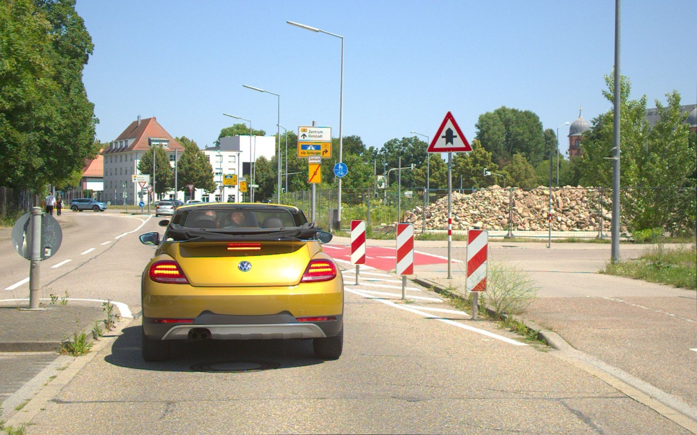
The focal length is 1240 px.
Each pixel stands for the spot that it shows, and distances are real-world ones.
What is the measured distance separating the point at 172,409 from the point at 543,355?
14.1 feet

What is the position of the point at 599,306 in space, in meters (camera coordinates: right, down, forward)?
(3.31, 1.21, 16.21)

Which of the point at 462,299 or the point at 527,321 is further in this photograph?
the point at 462,299

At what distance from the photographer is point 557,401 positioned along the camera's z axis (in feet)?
30.4

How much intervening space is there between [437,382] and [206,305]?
1964mm

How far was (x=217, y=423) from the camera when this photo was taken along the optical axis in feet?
27.2

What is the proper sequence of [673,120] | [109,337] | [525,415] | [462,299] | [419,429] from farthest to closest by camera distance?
[673,120]
[462,299]
[109,337]
[525,415]
[419,429]

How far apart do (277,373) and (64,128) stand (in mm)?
55546

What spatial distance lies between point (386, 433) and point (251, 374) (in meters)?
2.68

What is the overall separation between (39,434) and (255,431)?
1.37m

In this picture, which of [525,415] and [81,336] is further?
[81,336]

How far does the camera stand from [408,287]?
20799 mm

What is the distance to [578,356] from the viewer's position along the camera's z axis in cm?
1189

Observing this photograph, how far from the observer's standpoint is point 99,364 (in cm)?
1114

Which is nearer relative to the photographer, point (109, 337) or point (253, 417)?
point (253, 417)

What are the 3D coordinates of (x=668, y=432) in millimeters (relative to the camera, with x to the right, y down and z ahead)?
(2086, 1415, 8054)

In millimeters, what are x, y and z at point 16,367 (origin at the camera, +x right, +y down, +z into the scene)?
(-2914, 1357, 10992)

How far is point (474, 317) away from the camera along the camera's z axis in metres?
15.7

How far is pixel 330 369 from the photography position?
35.2 feet

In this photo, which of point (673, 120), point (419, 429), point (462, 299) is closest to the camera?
point (419, 429)

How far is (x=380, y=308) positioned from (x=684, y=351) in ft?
18.8

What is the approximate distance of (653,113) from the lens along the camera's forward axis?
46.3 meters

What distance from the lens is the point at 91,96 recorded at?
6457 cm
